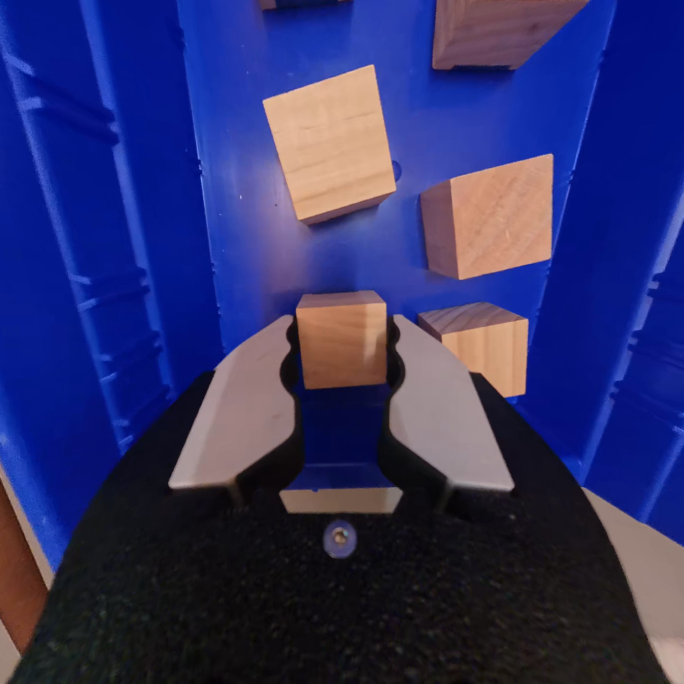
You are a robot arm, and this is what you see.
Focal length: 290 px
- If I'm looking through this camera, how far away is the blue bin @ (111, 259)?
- 9.0 centimeters.
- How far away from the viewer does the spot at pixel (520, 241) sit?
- 11.5 centimeters.
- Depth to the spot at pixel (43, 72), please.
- 6.8 centimeters.
